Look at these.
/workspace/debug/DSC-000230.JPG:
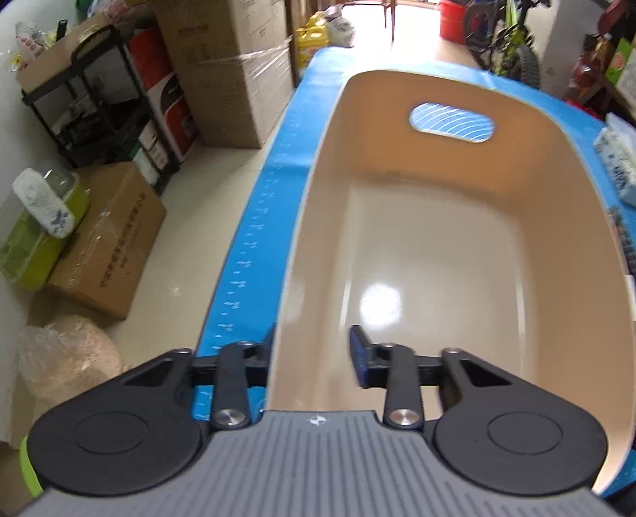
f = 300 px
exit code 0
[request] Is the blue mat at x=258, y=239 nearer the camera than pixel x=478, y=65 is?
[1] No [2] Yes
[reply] [2]
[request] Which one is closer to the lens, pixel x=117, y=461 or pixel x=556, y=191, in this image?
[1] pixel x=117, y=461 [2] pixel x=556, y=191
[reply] [1]
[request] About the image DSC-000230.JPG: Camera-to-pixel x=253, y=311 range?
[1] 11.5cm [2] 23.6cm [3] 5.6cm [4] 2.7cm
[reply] [2]
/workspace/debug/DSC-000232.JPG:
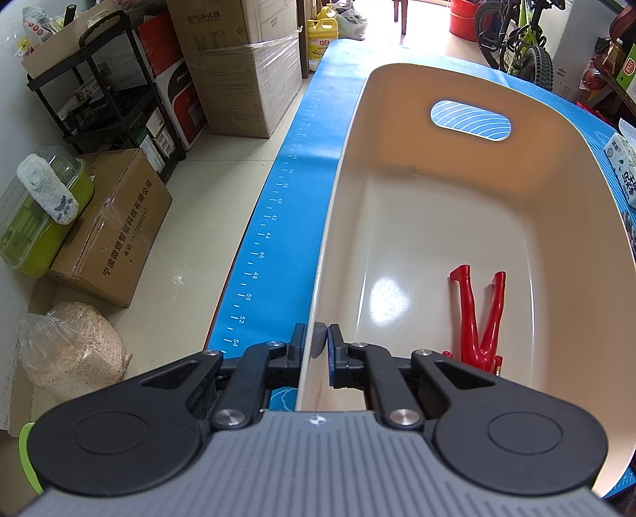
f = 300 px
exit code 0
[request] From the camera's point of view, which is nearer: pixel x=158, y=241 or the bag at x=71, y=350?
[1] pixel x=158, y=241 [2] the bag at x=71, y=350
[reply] [2]
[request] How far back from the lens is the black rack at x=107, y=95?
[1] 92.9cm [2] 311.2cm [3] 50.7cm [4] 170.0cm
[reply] [3]
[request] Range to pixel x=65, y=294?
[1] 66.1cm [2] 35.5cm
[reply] [1]
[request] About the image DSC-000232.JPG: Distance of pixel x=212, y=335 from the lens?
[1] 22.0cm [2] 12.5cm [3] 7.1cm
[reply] [1]
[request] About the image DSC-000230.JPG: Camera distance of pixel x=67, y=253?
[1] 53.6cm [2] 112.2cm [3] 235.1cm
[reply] [1]
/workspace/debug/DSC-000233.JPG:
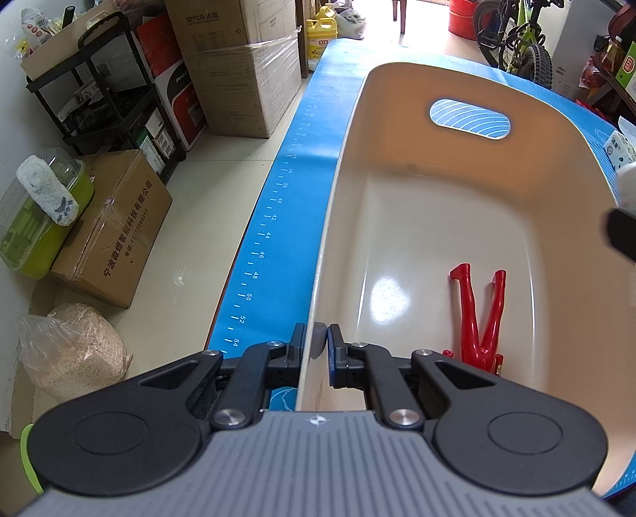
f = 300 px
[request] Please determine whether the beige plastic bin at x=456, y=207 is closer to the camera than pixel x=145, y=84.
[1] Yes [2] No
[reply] [1]
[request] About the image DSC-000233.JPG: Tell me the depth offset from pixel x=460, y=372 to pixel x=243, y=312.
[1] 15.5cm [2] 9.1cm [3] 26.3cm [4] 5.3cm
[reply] [1]
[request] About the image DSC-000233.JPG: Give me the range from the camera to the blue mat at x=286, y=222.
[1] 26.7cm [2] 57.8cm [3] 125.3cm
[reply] [1]
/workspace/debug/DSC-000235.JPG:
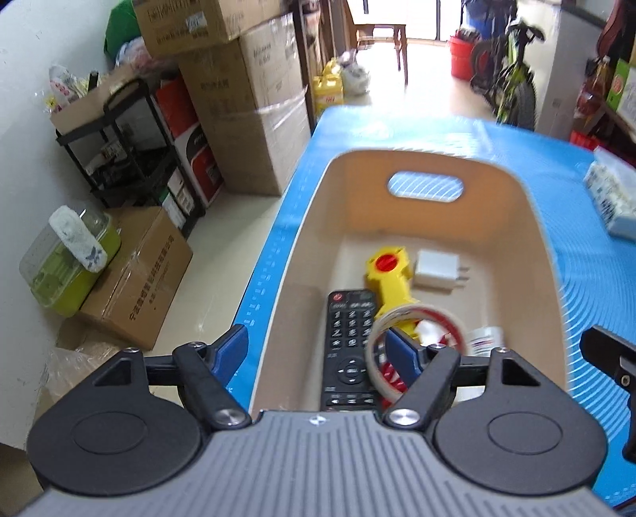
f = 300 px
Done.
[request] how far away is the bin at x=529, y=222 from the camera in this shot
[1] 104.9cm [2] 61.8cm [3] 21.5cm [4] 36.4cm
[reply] [3]
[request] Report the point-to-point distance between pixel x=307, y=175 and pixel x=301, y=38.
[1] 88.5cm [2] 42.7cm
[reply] [1]
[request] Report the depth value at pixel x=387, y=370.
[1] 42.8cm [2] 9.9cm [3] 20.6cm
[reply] [3]
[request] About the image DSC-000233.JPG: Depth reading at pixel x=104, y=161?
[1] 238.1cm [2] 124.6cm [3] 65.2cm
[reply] [3]
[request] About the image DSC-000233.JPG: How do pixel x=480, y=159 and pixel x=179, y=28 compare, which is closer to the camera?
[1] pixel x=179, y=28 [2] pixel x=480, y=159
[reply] [2]
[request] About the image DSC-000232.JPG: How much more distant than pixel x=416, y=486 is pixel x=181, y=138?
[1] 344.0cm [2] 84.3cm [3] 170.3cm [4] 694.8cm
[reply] [2]
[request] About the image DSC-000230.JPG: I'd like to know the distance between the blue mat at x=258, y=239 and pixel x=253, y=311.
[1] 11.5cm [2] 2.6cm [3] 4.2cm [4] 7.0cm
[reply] [4]
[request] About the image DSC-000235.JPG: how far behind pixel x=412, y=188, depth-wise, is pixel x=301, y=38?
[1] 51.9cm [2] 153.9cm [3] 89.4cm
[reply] [1]
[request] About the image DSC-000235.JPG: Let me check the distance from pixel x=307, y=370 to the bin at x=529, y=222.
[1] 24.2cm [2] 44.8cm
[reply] [1]
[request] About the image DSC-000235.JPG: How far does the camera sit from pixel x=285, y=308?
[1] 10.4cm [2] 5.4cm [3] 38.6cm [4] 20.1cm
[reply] [4]
